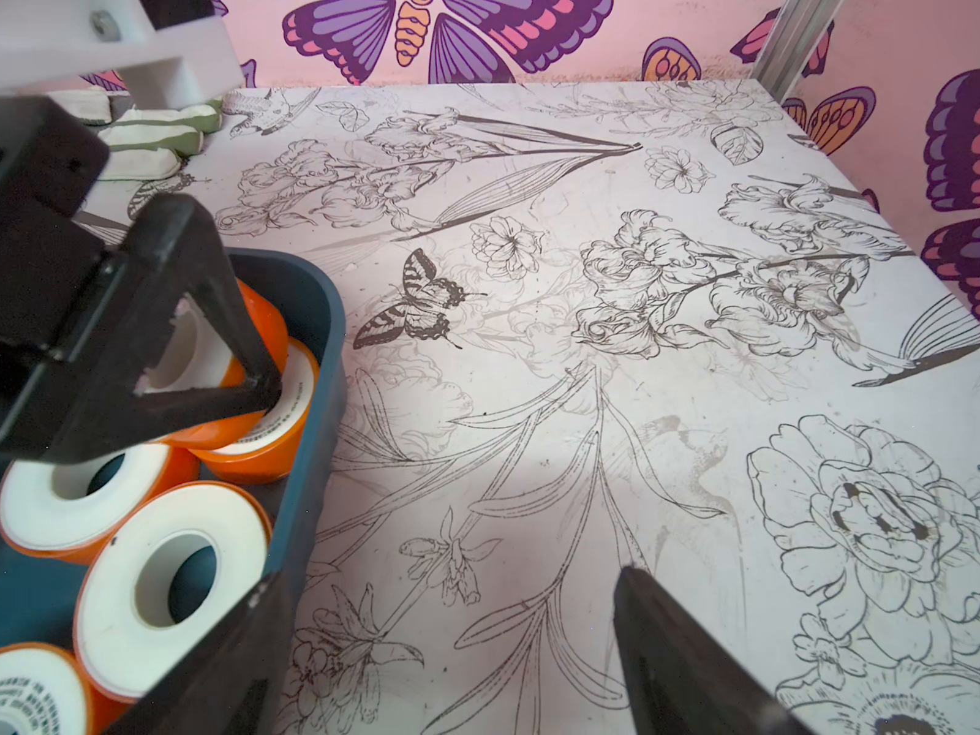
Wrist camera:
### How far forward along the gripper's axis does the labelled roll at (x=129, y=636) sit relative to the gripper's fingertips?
2.8 centimeters

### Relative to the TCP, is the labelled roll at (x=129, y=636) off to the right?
No

